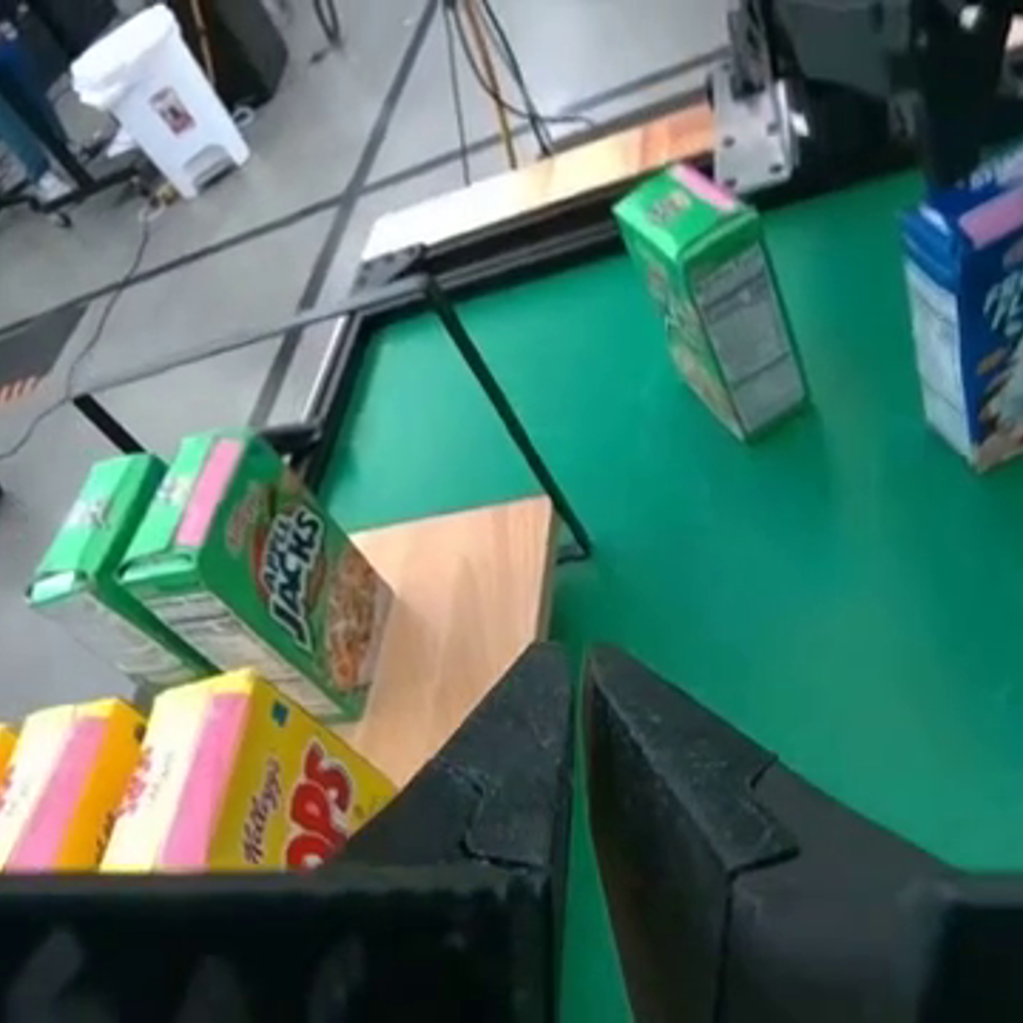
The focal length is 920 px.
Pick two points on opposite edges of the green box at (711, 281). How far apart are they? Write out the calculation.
True size ≈ 13.5 cm
Opposite edges: (668, 172), (770, 426)
Size in pixels = √((770 - 668)² + (426 - 172)²) = 274 px
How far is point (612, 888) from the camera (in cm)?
8.8
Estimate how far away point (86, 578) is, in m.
0.36
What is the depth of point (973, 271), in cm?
32.7
